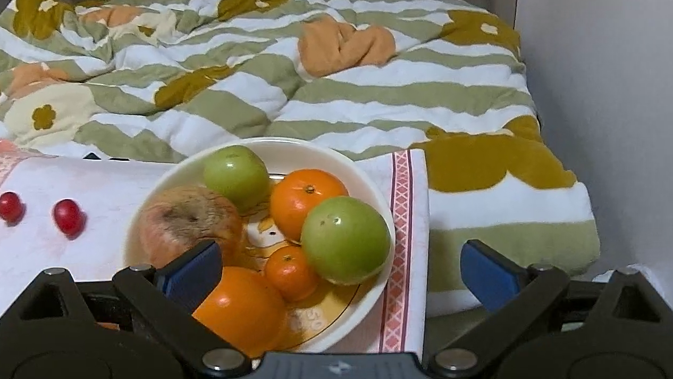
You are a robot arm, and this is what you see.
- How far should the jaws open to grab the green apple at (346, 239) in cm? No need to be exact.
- Looks like 5cm.
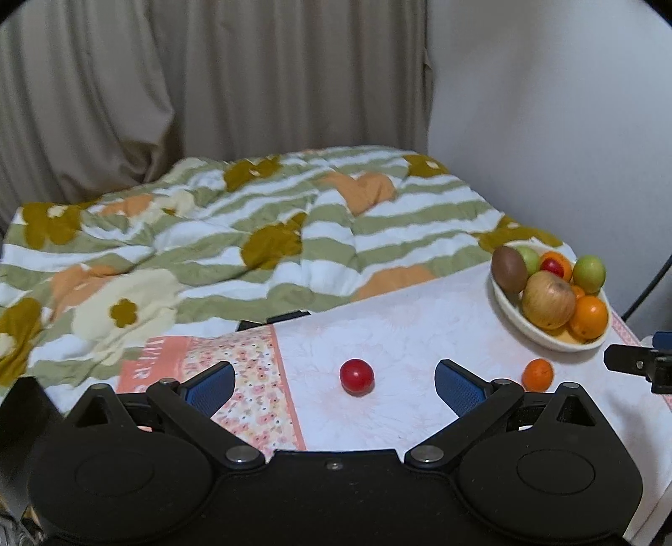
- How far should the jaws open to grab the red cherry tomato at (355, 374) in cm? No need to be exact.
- Looks like 3cm.
